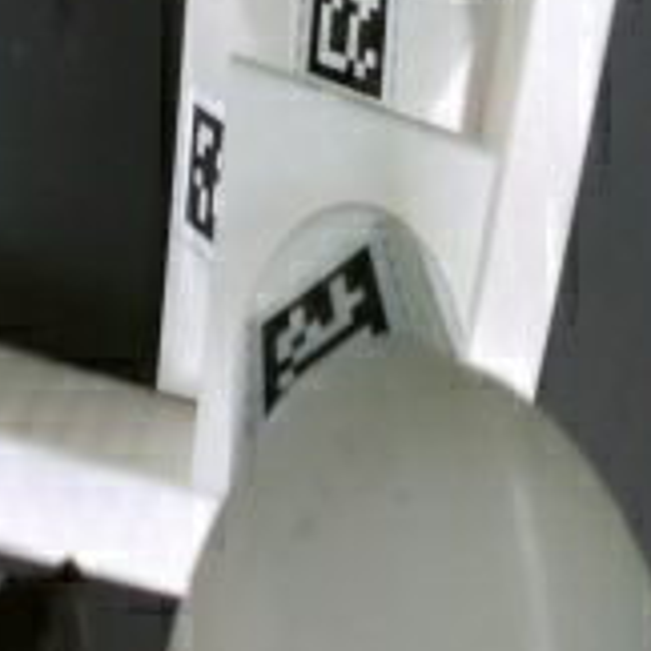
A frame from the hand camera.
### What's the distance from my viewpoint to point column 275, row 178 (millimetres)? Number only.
131

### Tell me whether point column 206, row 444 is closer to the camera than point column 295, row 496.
No

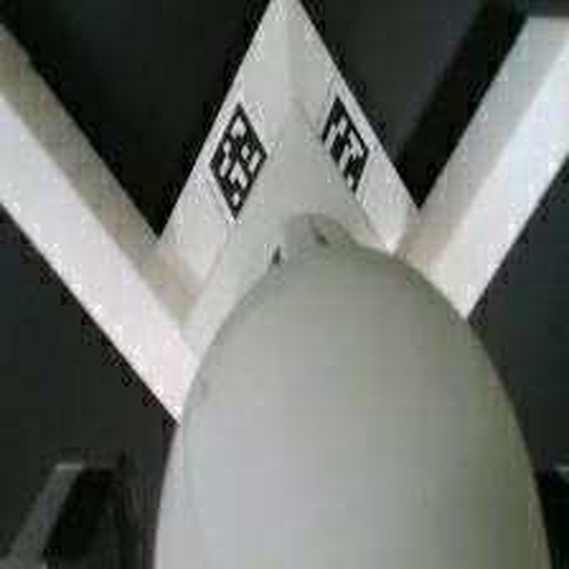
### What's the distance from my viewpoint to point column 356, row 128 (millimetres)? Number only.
173

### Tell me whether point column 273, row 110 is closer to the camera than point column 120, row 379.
Yes

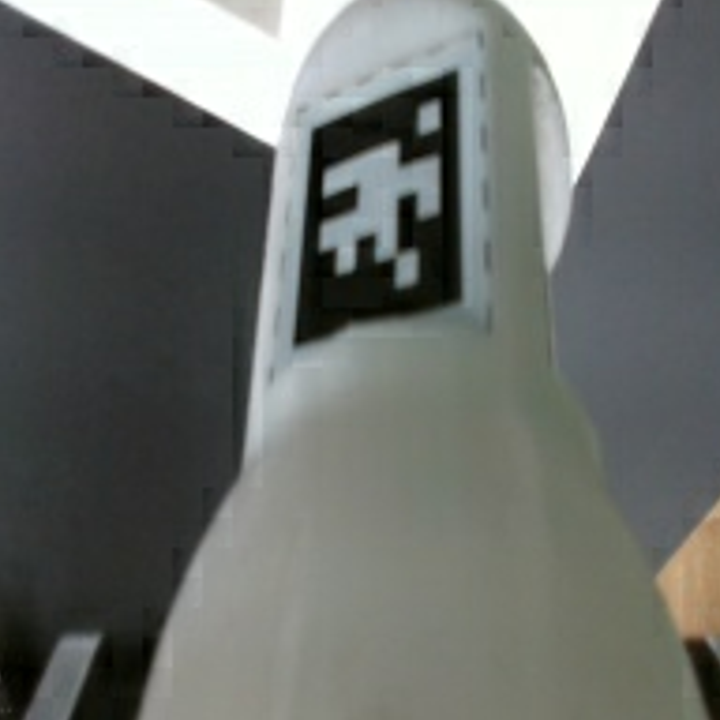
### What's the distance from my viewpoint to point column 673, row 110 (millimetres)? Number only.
206

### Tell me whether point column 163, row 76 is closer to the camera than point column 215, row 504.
Yes

